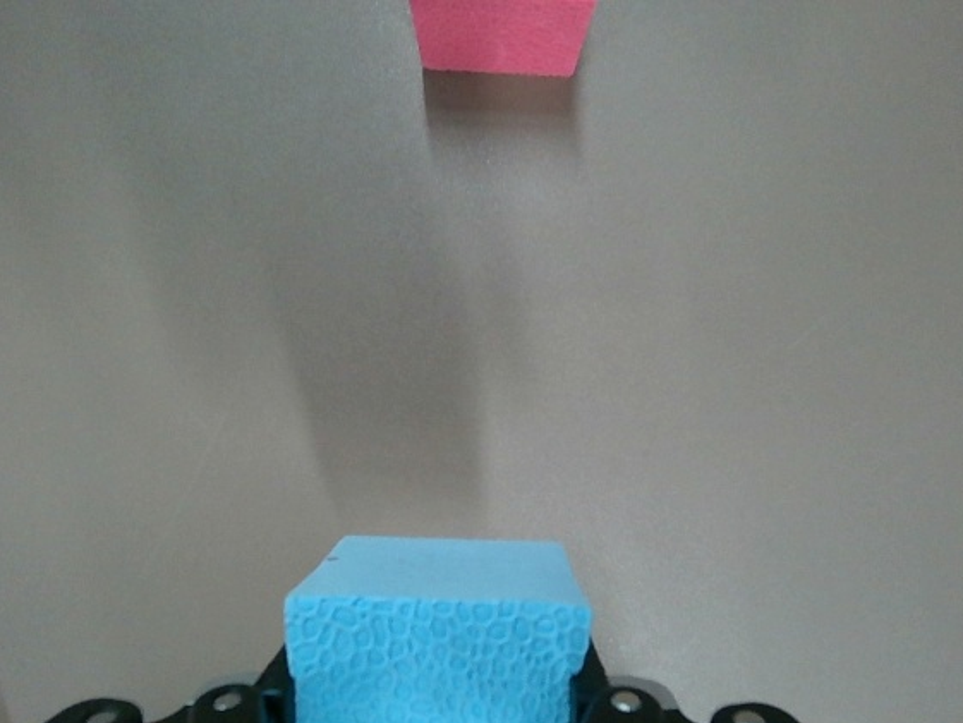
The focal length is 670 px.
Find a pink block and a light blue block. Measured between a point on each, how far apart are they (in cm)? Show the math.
Pink block: pixel (467, 35), depth ≈ 23.2 cm
Light blue block: pixel (436, 651), depth ≈ 12.0 cm
Gap across the image ≈ 17.7 cm
Depth gap = 23.2 - 12.0 = 11.2 cm
Total distance = √(gap across the image² + depth gap²) = √(17.7² + 11.2²) = 20.9 cm
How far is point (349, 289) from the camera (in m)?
0.27
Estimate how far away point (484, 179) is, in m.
0.27
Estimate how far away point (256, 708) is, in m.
0.11
